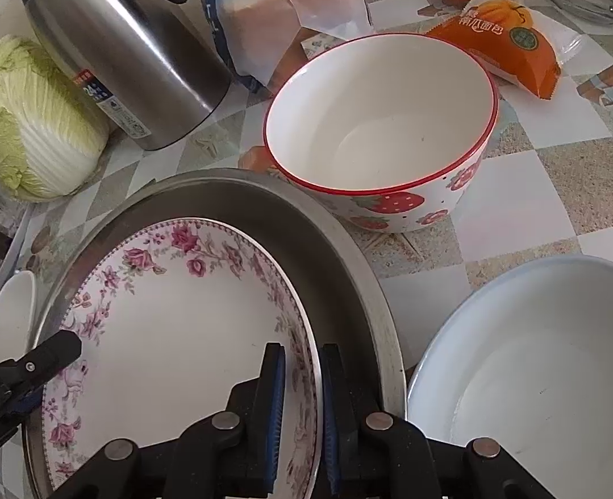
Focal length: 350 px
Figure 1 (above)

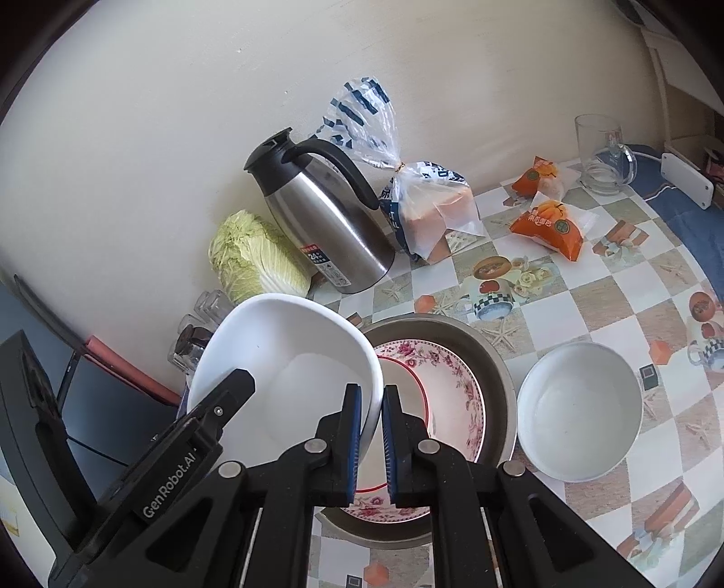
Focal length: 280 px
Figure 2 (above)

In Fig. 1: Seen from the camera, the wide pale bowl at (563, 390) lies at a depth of 11 centimetres.
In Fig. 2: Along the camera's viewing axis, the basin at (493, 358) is 21 centimetres out.
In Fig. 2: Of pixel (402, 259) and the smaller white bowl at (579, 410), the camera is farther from pixel (402, 259).
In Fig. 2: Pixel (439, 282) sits 37 centimetres from the camera.
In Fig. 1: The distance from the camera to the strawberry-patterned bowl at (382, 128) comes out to 21 centimetres.
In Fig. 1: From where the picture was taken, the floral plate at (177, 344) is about 16 centimetres away.
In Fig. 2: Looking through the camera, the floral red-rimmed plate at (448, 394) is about 25 centimetres away.
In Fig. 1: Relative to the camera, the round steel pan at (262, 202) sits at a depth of 15 centimetres.
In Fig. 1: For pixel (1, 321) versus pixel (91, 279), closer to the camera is pixel (91, 279).
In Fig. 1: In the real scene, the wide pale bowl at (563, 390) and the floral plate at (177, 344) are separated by 18 centimetres, point to point.
